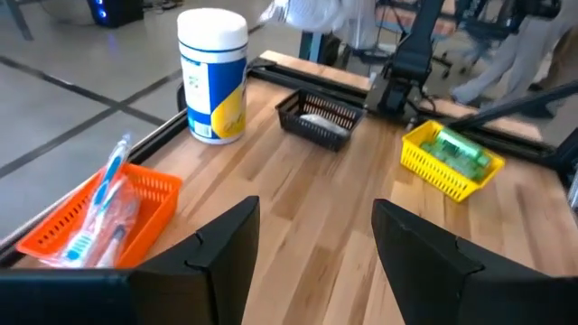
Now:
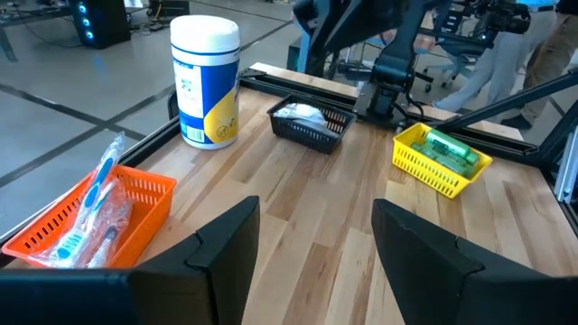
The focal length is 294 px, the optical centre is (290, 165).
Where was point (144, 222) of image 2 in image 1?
[150, 222]
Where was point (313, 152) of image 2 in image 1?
[321, 148]
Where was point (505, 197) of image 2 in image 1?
[515, 201]
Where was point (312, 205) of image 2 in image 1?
[317, 205]
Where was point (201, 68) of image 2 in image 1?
[208, 65]
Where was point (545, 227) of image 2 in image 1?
[554, 234]
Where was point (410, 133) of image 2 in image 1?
[420, 132]
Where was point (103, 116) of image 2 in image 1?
[117, 97]
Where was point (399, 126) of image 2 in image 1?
[410, 123]
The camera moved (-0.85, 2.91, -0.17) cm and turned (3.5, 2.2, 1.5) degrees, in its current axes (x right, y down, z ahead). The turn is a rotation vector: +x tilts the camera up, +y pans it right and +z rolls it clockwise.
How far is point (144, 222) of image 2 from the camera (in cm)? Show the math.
In image 1: (150, 222)
Lens distortion: small
Without the rotation = (150, 222) rotated by (-3.5, -2.2, -1.5) degrees = (136, 246)
Parallax in y = 246 - 222 = 24 px
Pixels from centre = 246 - 165 = 81 px
Depth = (focal length * move down - pixels from centre * move ahead) / parallax = (294 * 2.91 - 81 * (-0.17)) / 24 = (855.54 - (-13.77)) / 24 = 869.31 / 24 = 36.2 cm
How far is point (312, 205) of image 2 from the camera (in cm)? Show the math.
In image 1: (317, 205)
Lens distortion: small
Without the rotation = (317, 205) rotated by (-3.5, -2.2, -1.5) degrees = (307, 223)
Parallax in y = 223 - 205 = 18 px
Pixels from centre = 223 - 165 = 58 px
Depth = (focal length * move down - pixels from centre * move ahead) / parallax = (294 * 2.91 - 58 * (-0.17)) / 18 = (855.54 - (-9.86)) / 18 = 865.4 / 18 = 48.1 cm
